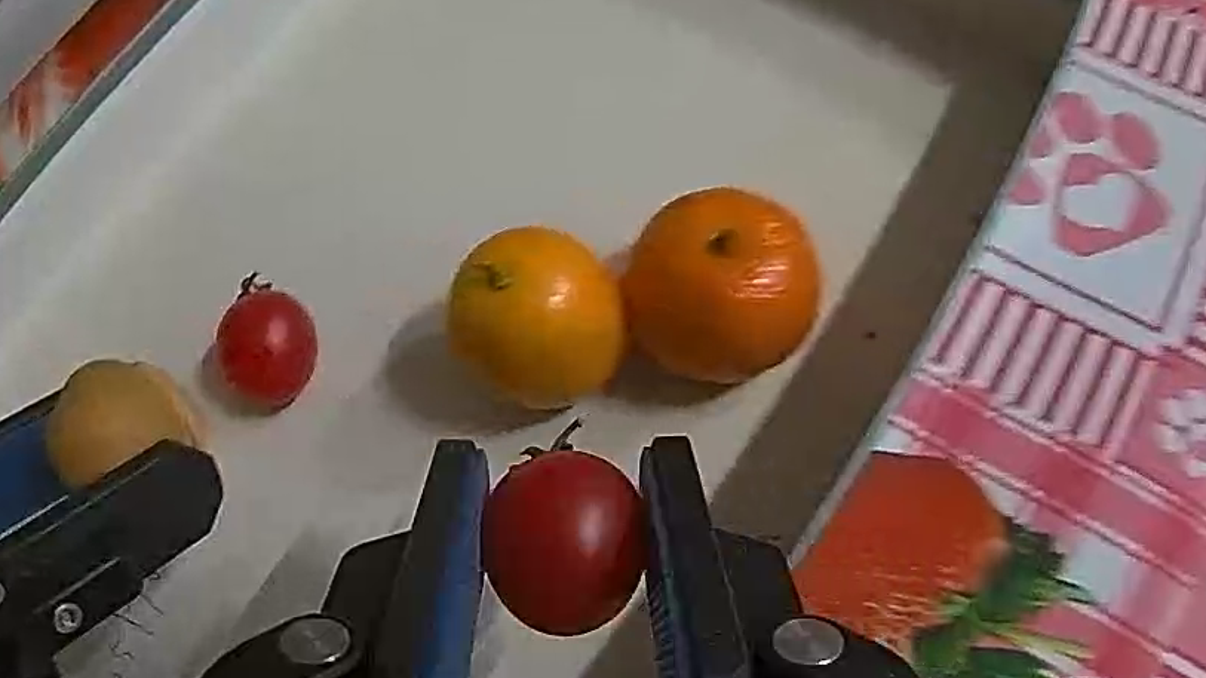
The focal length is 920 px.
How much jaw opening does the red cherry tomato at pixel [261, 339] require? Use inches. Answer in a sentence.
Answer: A grasp on the red cherry tomato at pixel [261, 339] requires a jaw opening of about 0.9 inches.
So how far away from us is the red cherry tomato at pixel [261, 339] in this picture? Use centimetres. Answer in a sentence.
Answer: Measured from the camera, the red cherry tomato at pixel [261, 339] is 18.3 centimetres away.
